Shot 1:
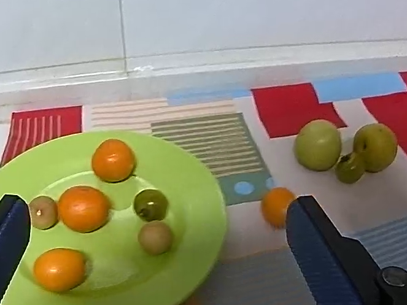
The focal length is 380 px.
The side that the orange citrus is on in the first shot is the left.
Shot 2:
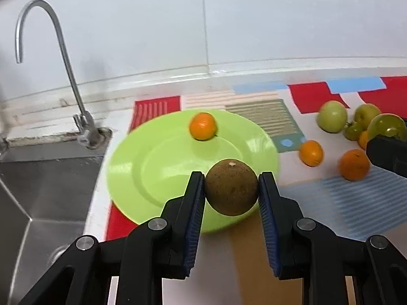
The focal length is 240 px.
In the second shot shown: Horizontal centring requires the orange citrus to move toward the left.
